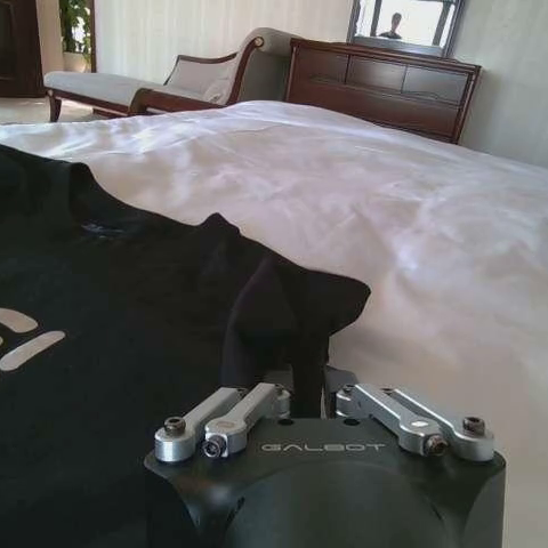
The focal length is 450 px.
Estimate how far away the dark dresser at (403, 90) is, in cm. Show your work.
Actual span ≈ 110.4 cm
Edges: (292, 65), (468, 105)
Span in the image = √((468 − 292)² + (105 − 65)²) = 180 px
Distance from the camera = focal length × actual span / span in the image = 450 × 110.4 / 180 = 276.0 cm
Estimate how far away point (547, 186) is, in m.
0.833
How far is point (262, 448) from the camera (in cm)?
12.7
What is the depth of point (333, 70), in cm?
274.3
